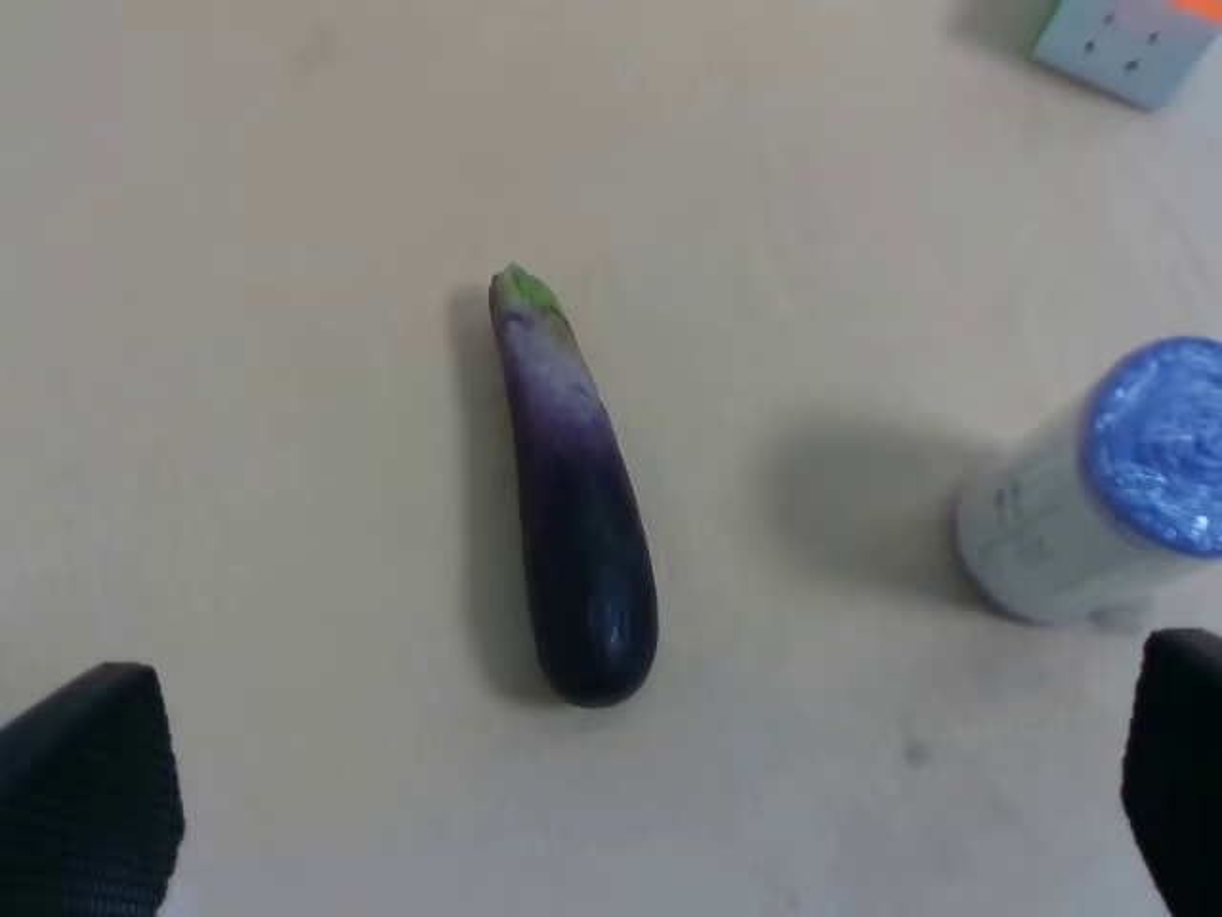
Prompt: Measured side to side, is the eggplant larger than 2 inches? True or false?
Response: false

